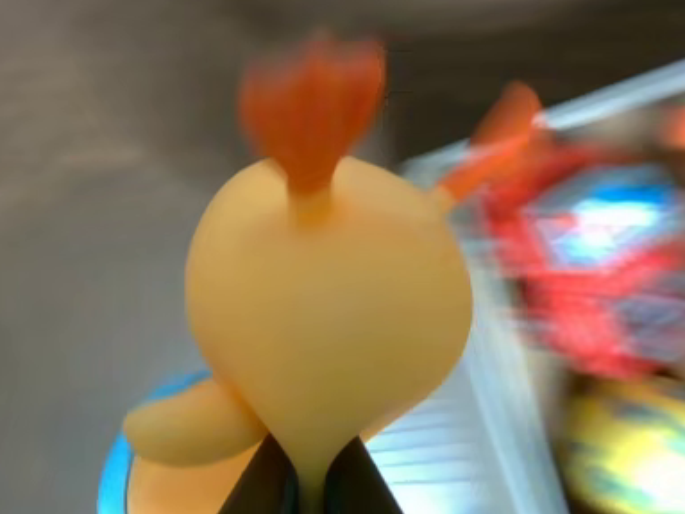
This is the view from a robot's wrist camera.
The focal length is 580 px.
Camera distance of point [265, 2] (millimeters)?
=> About 260 millimeters.
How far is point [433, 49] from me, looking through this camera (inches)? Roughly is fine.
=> About 11 inches.
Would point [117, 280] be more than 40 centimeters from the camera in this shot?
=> No.
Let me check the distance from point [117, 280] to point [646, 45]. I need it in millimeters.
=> About 269 millimeters.
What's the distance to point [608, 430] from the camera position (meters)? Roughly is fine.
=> About 0.25 meters.
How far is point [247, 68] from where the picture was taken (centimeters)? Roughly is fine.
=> About 26 centimeters.
